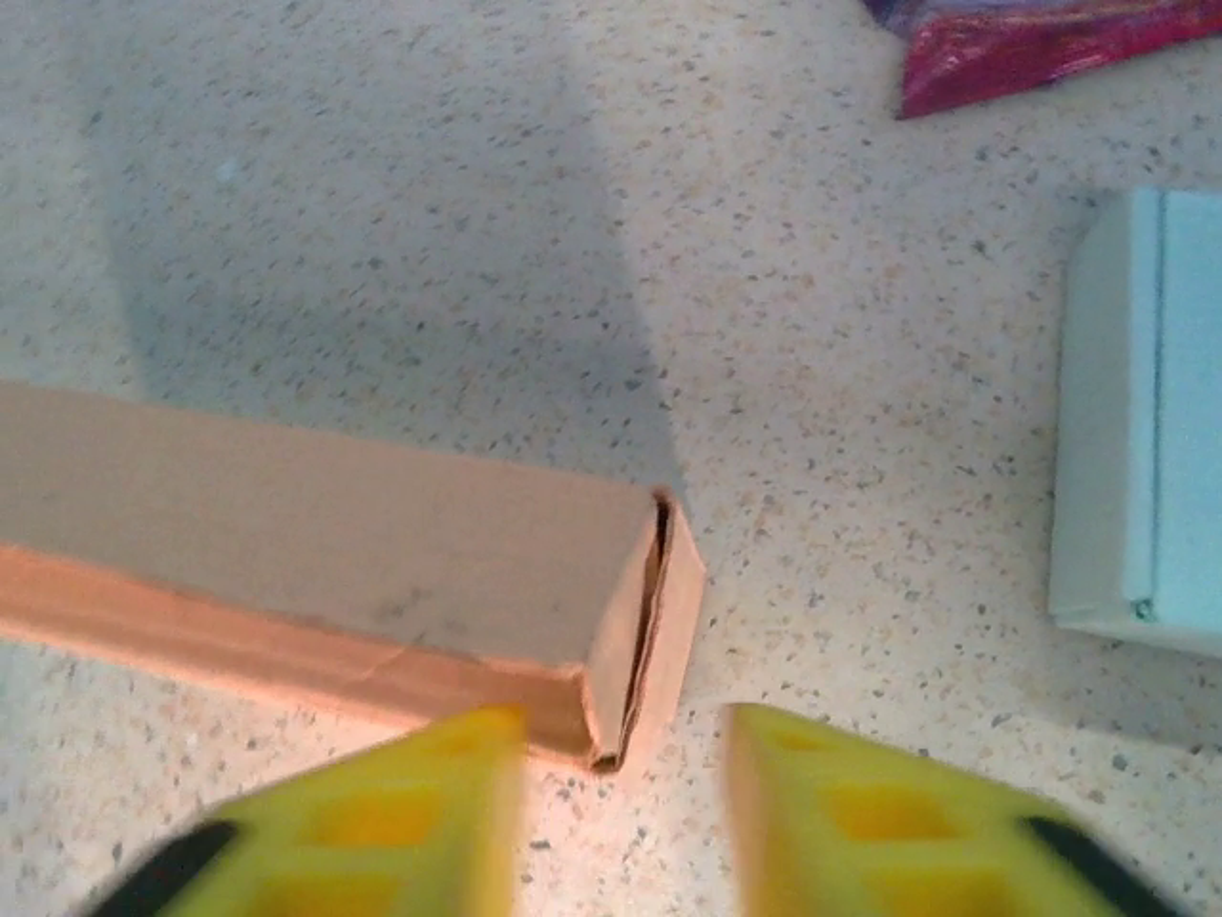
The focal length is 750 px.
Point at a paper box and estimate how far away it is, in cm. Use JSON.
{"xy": [323, 518], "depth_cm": 11.8}
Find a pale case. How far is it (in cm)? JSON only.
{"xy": [1144, 411], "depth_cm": 16.2}
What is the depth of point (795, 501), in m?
0.21
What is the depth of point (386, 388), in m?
0.24
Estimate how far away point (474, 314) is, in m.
0.24
